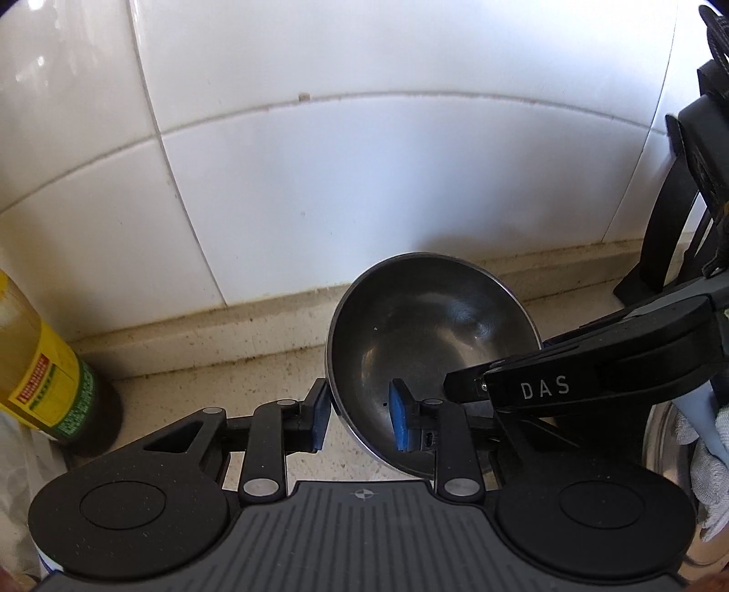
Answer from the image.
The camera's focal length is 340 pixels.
the spot at pixel (x=352, y=185) vs the spot at pixel (x=249, y=387) nearer: The spot at pixel (x=352, y=185)
the steel bowl at (x=433, y=346) camera range: 169 millimetres
the steel bowl at (x=433, y=346) / the spot at pixel (x=352, y=185) distance: 91 millimetres
